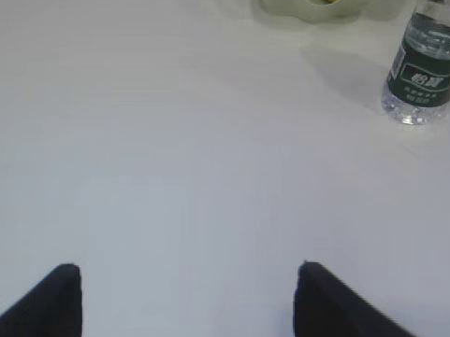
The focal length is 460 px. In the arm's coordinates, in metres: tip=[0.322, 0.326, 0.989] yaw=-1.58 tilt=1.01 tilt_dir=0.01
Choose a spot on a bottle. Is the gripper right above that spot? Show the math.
Bottle: at (428, 55)
Where the gripper would land: below the image
Offset right in the image ≈ 0.194 m
Offset up in the image ≈ 0.257 m
Image right, in the arm's axes = (cos(yaw), sin(yaw)) = (cos(-1.58), sin(-1.58)) = (-0.009, -1.000)
Image up, in the arm's axes = (-sin(yaw), cos(yaw)) = (1.000, -0.009)
Move = offset right · image right + offset up · image up = 0.194 · (-0.009, -1.000) + 0.257 · (1.000, -0.009) = (0.255, -0.196) m
Target = tip + move = (0.322, 0.326) + (0.255, -0.196) = (0.577, 0.130) m
Length of the move = √(0.255² + (-0.196)²) = 0.322 m
Lined up (within 0.02 m)? 0.322 ≥ 0.02, so no
